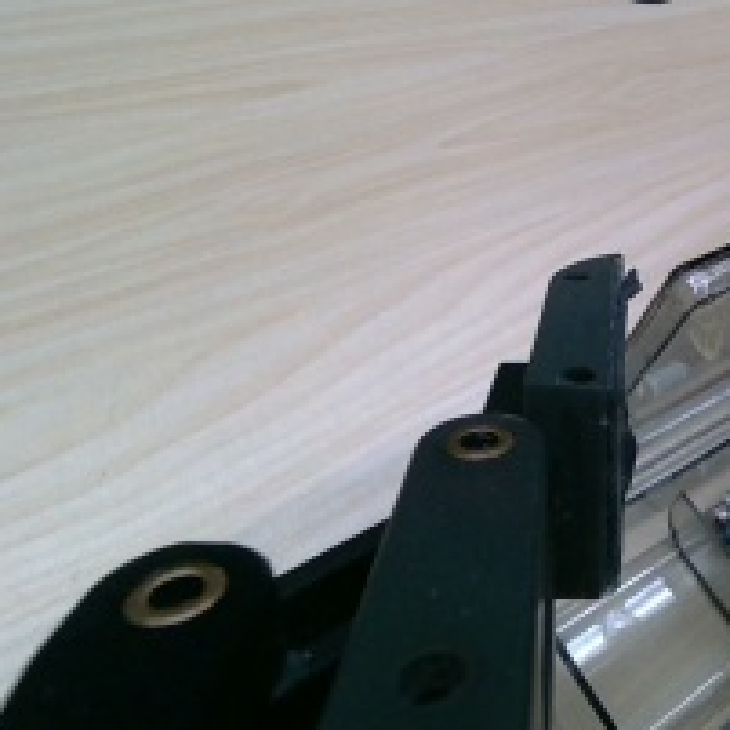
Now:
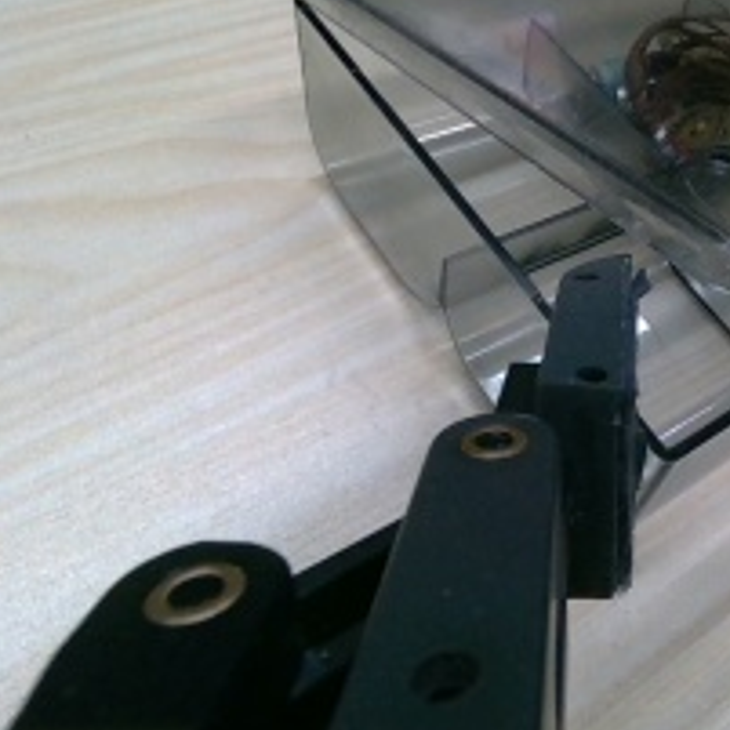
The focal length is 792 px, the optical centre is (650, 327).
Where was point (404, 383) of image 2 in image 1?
out of view
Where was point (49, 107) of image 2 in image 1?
hidden
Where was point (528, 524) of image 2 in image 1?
on the gripper
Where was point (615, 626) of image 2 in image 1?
out of view
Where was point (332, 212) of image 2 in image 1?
hidden
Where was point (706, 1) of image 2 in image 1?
out of view
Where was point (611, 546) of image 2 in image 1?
on the gripper
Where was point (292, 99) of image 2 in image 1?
hidden
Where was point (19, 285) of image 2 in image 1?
out of view
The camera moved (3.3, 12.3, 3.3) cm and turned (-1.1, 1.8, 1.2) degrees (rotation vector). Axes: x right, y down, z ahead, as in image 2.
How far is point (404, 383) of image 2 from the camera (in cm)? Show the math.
In image 1: out of view, so can't triangulate
Estimated depth: about 16.6 cm
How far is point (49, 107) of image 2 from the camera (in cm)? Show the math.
In image 1: hidden, so can't triangulate
Estimated depth: about 18.3 cm
